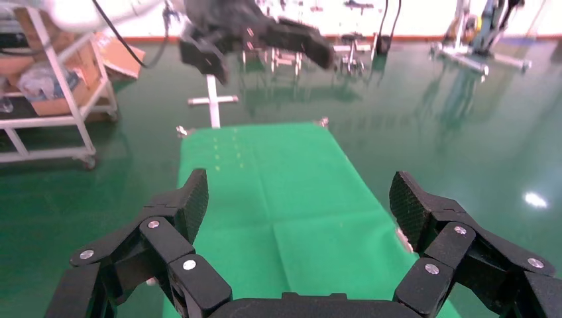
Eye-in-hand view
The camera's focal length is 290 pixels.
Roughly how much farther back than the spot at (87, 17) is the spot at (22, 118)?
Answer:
Approximately 119.0 centimetres
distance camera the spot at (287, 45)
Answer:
Approximately 33.7 centimetres
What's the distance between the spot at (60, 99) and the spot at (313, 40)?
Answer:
Approximately 190.6 centimetres
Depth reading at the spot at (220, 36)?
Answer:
Approximately 32.7 centimetres
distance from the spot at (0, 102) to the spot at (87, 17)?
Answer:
Approximately 179.4 centimetres
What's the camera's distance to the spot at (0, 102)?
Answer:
Approximately 168.0 centimetres
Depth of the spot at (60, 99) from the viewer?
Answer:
Approximately 166.7 centimetres
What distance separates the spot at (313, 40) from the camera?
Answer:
Approximately 31.9 centimetres
